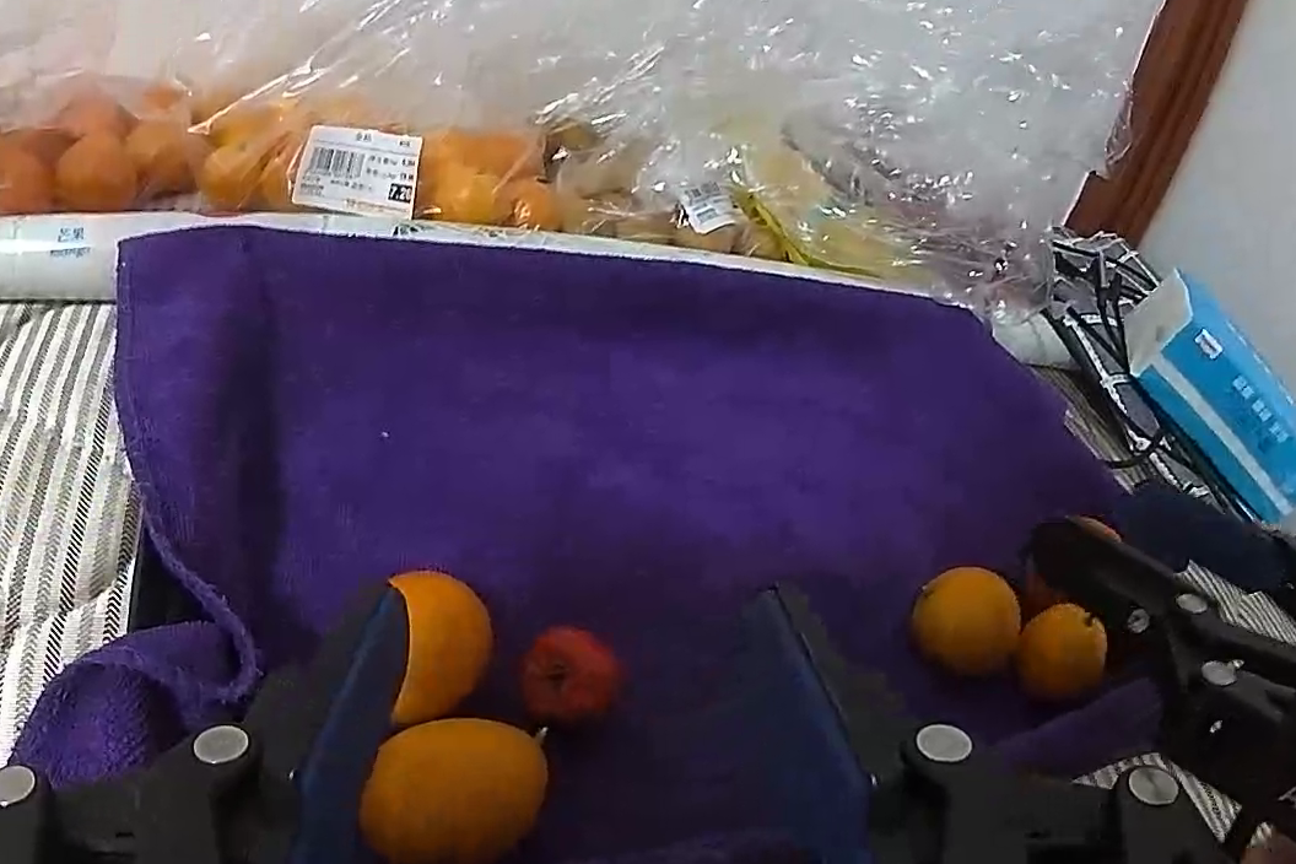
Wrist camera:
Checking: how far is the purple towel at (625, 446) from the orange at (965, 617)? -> 0.122 metres
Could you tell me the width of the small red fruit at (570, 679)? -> 0.023 metres
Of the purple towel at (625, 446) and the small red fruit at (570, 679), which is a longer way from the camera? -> the purple towel
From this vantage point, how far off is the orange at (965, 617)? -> 0.195 metres
